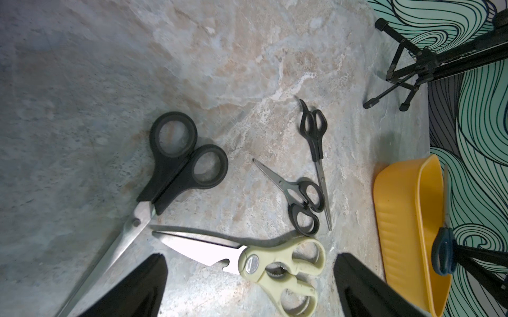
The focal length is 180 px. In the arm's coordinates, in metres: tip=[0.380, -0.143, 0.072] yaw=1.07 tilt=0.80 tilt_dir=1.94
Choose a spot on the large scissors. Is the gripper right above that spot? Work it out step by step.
Large scissors: at (173, 178)
Spot straight below the gripper: (208, 233)
Error right in the image ≈ -0.030 m
Error up in the image ≈ 0.042 m
Image right, in the arm's axes = (cos(yaw), sin(yaw)) = (cos(1.07), sin(1.07)) = (0.480, 0.877)
Image up, in the arm's axes = (-sin(yaw), cos(yaw)) = (-0.877, 0.480)
Move = error right × image right + error up × image up = -0.030 × (0.480, 0.877) + 0.042 × (-0.877, 0.480) = (-0.051, -0.006) m
Target = tip + move = (0.380, -0.143) + (-0.051, -0.006) = (0.329, -0.149) m
Length of the move = √((-0.051)² + (-0.006)²) = 0.051 m
Lined up (within 0.02 m)? 0.051 ≥ 0.02, so no
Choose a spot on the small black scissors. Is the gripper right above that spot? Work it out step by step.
Small black scissors: at (299, 187)
Spot straight below the gripper: (208, 233)
Error right in the image ≈ 0.108 m
Error up in the image ≈ 0.033 m
Image right, in the arm's axes = (cos(yaw), sin(yaw)) = (cos(1.07), sin(1.07)) = (0.480, 0.877)
Image up, in the arm's axes = (-sin(yaw), cos(yaw)) = (-0.877, 0.480)
Move = error right × image right + error up × image up = 0.108 × (0.480, 0.877) + 0.033 × (-0.877, 0.480) = (0.023, 0.111) m
Target = tip + move = (0.380, -0.143) + (0.023, 0.111) = (0.403, -0.032) m
Length of the move = √(0.023² + 0.111²) = 0.113 m
Lined up (within 0.02 m)? 0.113 ≥ 0.02, so no
